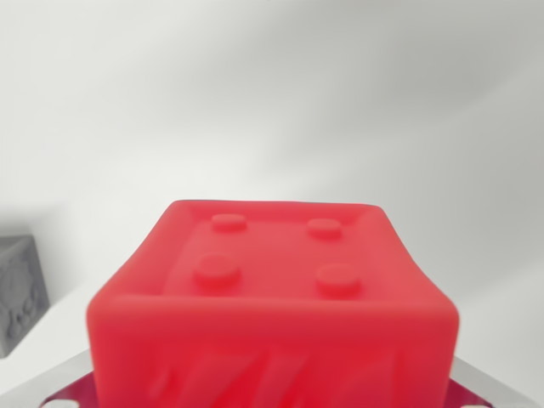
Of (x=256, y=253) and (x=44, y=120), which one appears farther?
(x=44, y=120)

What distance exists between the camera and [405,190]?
0.867 ft

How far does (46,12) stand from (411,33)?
199 mm

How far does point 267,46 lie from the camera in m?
0.239

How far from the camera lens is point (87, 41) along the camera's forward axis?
238 mm

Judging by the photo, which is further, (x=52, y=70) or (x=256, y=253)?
(x=52, y=70)

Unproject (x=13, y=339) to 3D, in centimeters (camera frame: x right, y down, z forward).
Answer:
(-15.1, 7.6, 24.6)

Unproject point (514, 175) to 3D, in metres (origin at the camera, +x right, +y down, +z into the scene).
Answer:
(0.142, -0.018, 0.261)

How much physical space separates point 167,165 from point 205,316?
206mm

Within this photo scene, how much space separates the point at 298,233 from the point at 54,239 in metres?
0.234

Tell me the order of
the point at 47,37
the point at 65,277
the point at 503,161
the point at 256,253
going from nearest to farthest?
the point at 256,253, the point at 47,37, the point at 503,161, the point at 65,277

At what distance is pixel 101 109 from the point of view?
250 millimetres

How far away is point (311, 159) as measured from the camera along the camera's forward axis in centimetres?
25.8

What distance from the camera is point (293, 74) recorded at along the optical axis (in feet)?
0.799

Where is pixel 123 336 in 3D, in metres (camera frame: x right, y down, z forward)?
(-0.024, 0.020, 0.066)

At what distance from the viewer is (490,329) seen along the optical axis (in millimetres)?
293

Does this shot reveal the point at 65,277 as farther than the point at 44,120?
Yes

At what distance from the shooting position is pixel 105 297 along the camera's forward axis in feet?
0.219

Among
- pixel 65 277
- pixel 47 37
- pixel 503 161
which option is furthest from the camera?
pixel 65 277

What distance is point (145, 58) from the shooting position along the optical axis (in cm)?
24.1

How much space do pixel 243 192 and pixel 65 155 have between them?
0.108 metres

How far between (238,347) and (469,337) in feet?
0.901

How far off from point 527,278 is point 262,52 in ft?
0.722
